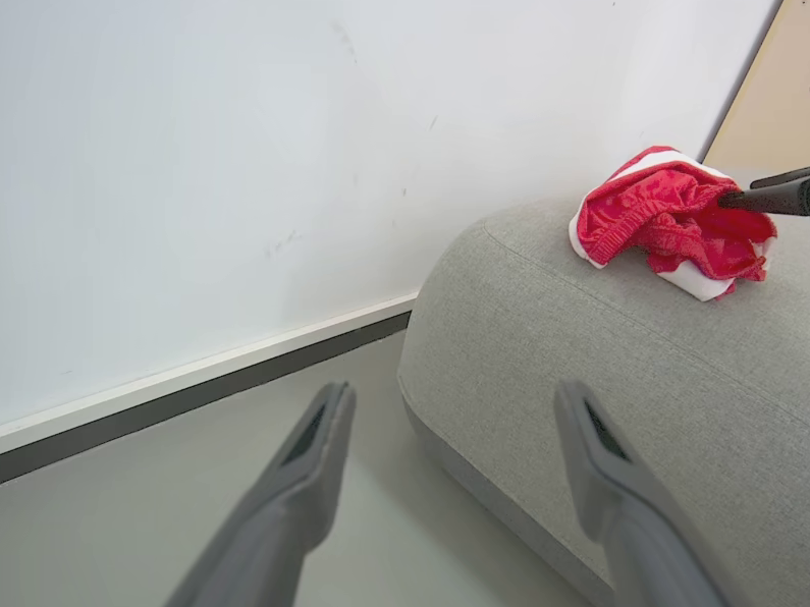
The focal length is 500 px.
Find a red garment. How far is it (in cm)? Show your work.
Position in the image: (655, 224)
Opposite edges: (589, 193), (767, 248)
Apparent size = √((767 − 589)² + (248 − 193)²) = 186 px
Real size ≈ 15.5 cm
Distance = focal length × real size ÷ apparent size = 500 × 15.5 ÷ 186 = 41.7 cm
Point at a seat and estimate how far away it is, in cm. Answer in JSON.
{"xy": [705, 426], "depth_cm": 36.3}
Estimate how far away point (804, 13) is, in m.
1.230
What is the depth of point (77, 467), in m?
0.530
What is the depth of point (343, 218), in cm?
64.4
